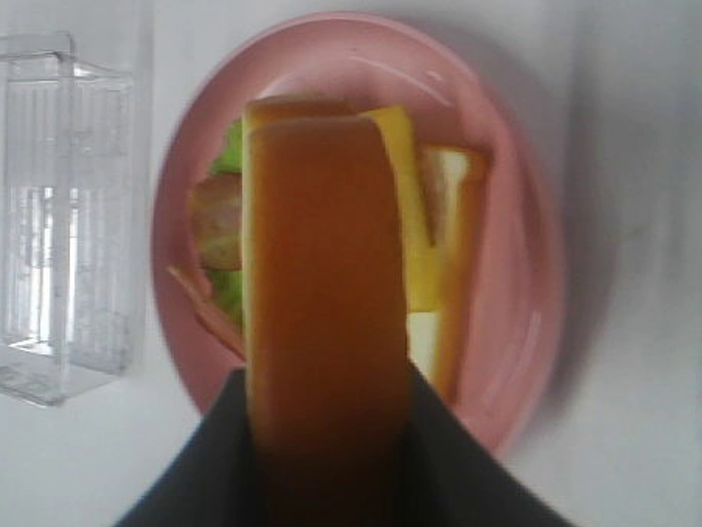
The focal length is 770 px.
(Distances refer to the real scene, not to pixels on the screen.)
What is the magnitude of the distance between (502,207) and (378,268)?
0.221 meters

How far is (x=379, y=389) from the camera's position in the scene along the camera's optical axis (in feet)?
0.310

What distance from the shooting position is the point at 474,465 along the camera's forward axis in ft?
0.291

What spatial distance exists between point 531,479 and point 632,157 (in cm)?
13.0

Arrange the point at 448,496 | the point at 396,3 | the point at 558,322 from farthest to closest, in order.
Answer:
the point at 396,3, the point at 558,322, the point at 448,496

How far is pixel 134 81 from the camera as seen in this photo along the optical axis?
42.4 cm

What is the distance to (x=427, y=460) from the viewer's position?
8.9cm

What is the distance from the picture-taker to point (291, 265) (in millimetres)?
92

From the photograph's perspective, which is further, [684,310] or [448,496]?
[684,310]

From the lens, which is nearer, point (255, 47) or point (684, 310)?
point (684, 310)

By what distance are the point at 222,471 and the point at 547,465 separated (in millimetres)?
249

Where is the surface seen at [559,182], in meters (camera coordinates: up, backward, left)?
(0.031, -0.304, -0.080)

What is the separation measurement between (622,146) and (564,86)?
0.032m

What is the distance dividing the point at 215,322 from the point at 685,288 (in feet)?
0.669

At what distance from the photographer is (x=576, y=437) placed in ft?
1.003

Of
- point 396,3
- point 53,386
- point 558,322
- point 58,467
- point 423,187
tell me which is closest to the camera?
point 558,322

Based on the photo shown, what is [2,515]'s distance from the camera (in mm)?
510

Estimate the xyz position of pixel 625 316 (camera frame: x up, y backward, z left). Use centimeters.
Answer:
(-1.9, -29.4, -10.0)

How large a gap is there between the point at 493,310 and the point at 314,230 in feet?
0.754

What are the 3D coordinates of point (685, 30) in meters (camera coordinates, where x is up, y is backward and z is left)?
(0.082, -0.279, -0.117)

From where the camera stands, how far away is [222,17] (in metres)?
0.387

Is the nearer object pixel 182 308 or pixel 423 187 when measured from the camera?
pixel 423 187

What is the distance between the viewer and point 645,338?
291mm
